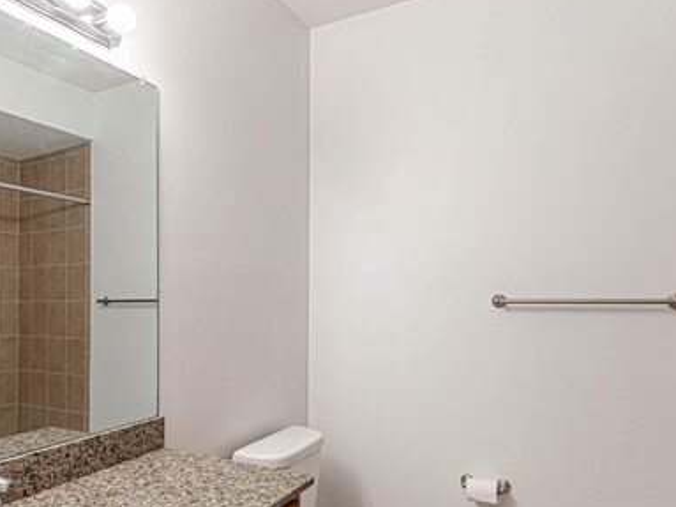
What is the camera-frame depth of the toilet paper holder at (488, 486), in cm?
190.3
